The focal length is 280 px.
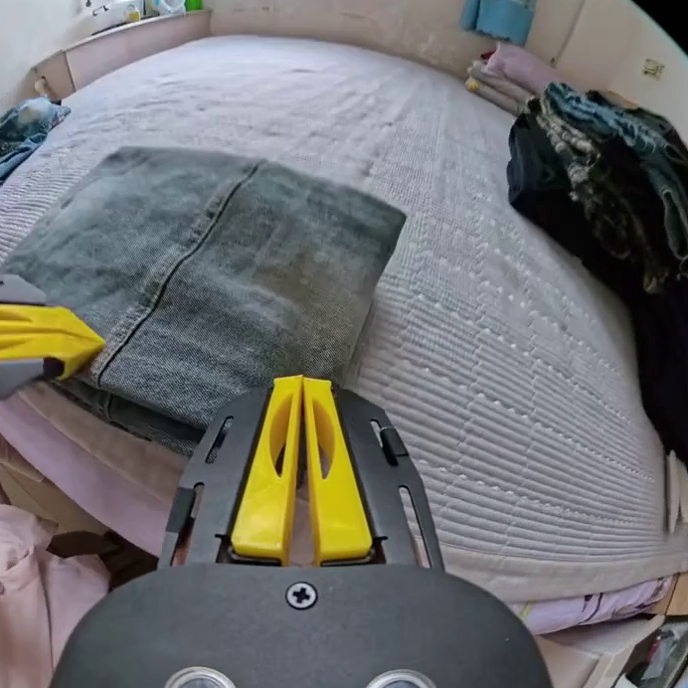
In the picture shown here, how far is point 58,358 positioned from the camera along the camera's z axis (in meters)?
0.108

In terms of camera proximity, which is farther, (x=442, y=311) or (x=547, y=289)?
(x=547, y=289)

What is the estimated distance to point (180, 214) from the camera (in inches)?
7.28

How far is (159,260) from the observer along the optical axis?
16.7 cm

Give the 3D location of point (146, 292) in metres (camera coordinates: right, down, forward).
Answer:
(-0.131, -0.038, 0.157)

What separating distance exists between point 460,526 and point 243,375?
198 mm

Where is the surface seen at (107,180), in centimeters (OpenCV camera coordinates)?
(-25.0, -19.4, 21.0)

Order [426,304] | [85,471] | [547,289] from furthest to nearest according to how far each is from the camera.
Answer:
[547,289]
[426,304]
[85,471]

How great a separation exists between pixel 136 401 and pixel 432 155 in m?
0.573

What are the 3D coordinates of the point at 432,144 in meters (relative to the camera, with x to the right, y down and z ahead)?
(0.187, -0.399, 0.477)

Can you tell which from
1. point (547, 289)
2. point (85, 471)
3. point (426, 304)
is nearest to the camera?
point (85, 471)

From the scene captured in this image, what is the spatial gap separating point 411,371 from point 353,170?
299 millimetres

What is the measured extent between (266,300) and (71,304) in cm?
15.9

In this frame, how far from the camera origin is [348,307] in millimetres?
188

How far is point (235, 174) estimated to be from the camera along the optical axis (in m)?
0.207

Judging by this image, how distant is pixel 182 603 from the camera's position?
0.104ft

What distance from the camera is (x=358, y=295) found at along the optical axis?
193 mm

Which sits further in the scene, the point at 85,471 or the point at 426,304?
the point at 426,304

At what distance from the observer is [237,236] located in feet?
0.608

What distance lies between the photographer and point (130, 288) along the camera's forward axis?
0.157 meters

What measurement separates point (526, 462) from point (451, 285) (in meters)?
0.188

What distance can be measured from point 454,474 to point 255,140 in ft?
1.644

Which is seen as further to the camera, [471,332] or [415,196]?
[415,196]
